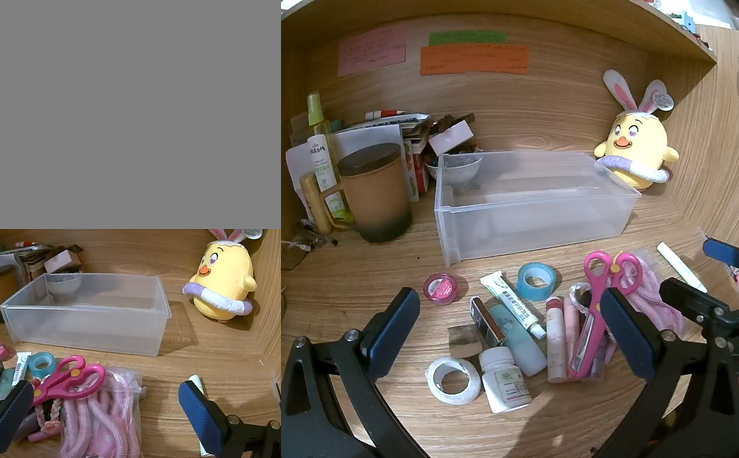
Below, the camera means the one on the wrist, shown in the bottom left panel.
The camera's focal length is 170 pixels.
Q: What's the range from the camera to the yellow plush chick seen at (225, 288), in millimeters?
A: 290 mm
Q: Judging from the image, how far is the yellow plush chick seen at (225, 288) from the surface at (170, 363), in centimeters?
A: 17.9 cm
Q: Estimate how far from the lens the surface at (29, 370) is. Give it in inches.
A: 8.1 in
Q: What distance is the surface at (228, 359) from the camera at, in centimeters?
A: 27.4 cm
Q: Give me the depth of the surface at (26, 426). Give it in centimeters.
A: 13.0 cm
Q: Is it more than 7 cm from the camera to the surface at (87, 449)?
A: Yes
